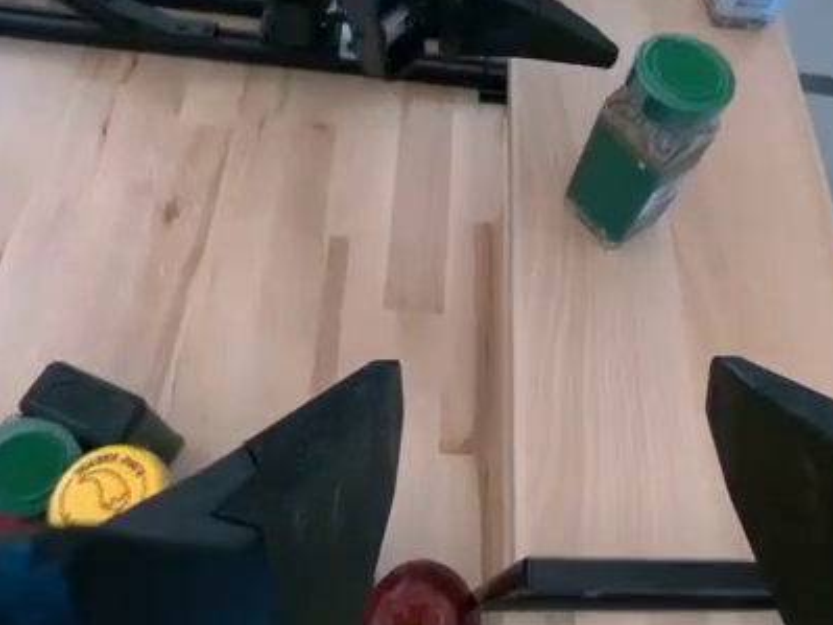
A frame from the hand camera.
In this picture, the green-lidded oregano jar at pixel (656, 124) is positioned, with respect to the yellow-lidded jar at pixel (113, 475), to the right.
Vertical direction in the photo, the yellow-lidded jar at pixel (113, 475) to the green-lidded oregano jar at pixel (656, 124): up.
